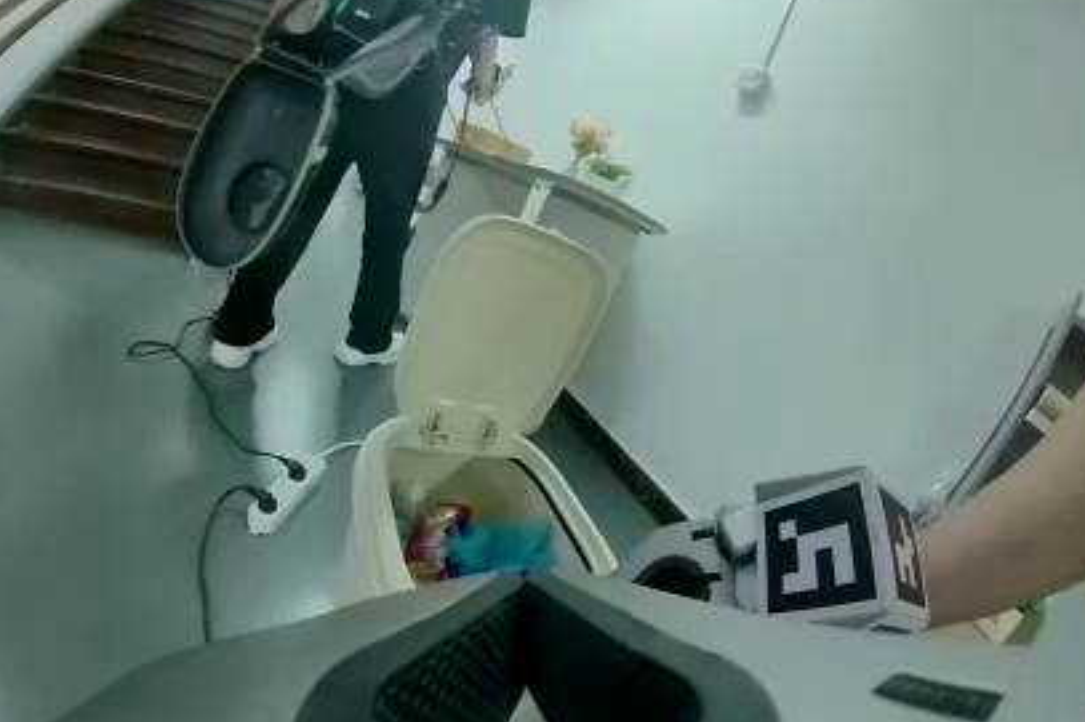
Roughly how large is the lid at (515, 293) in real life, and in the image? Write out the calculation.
Actual size ≈ 20.5 cm
Edge pixels: (463, 406), (545, 230)
Size in pixels = √((545 - 463)² + (406 - 230)²) = 194 px
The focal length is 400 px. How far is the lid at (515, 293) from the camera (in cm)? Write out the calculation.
Distance = focal length × actual size / size in pixels = 400 × 20.5 / 194 = 42.3 cm
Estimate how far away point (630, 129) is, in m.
1.509
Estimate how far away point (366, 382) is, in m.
1.222
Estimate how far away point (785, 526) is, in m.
0.166
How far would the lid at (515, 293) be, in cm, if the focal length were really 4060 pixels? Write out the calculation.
Distance = focal length × actual size / size in pixels = 4060 × 20.5 / 194 = 429.0 cm
